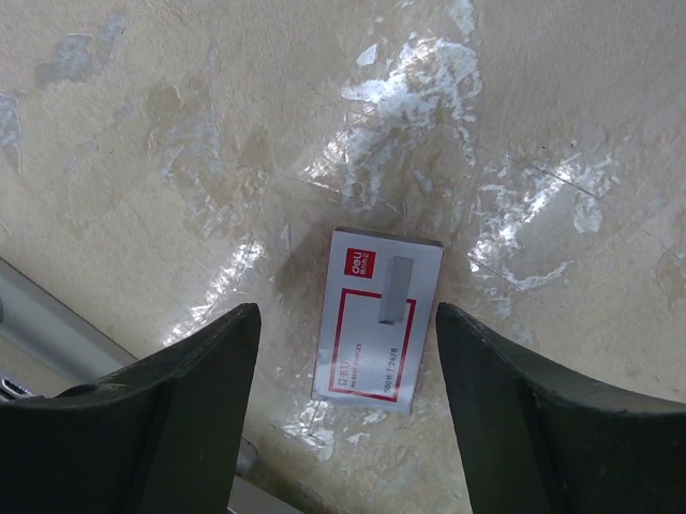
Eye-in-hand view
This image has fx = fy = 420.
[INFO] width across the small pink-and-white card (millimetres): 38
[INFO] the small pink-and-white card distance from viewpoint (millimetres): 154
